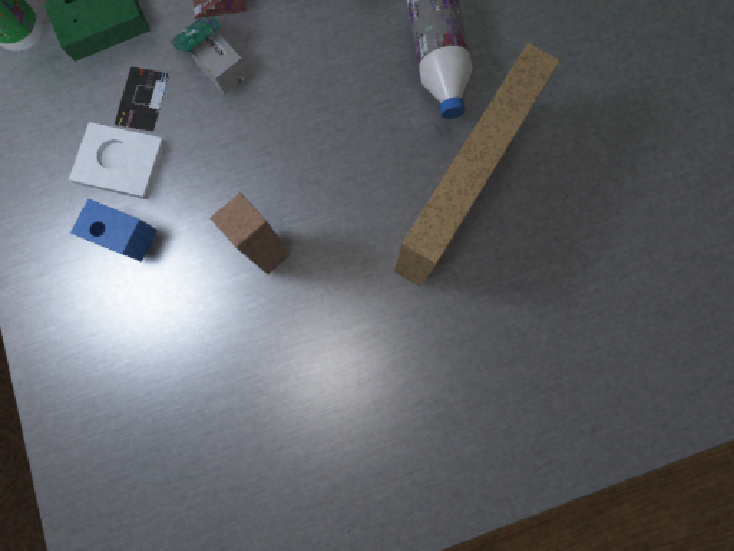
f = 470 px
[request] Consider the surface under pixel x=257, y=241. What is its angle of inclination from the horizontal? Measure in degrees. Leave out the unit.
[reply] 90
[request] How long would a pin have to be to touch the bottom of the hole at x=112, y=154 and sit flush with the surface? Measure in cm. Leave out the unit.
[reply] 1.0
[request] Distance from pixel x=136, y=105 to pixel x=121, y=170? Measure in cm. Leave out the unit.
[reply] 9.7
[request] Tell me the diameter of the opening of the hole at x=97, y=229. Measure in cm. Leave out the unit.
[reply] 1.9
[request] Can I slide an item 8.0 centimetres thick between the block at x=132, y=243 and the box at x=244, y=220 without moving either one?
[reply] yes
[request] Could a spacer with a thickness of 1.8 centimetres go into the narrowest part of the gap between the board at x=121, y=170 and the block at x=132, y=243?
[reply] yes
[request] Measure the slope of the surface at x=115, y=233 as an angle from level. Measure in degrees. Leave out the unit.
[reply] 0
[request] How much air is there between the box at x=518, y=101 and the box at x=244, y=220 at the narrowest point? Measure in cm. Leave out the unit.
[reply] 13.1
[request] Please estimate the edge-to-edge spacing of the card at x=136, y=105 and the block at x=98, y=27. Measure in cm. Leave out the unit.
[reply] 4.1
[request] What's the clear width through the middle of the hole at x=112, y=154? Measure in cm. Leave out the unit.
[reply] 4.0
